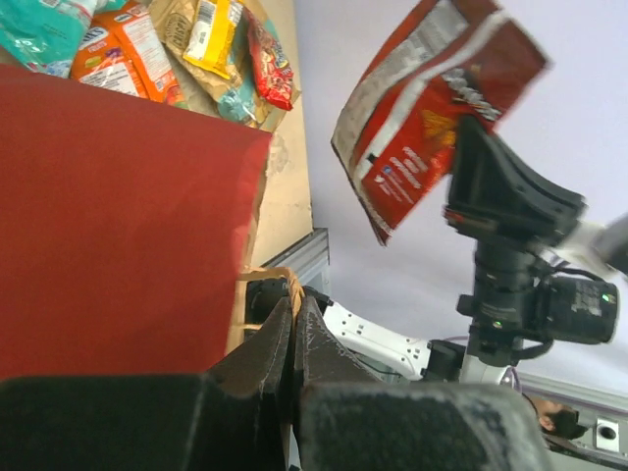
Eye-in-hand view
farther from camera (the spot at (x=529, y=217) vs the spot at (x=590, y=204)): the spot at (x=590, y=204)
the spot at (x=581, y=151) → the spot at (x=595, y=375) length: 0.46 m
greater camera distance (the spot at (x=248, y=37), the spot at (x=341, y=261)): the spot at (x=341, y=261)
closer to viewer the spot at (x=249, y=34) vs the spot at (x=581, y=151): the spot at (x=249, y=34)
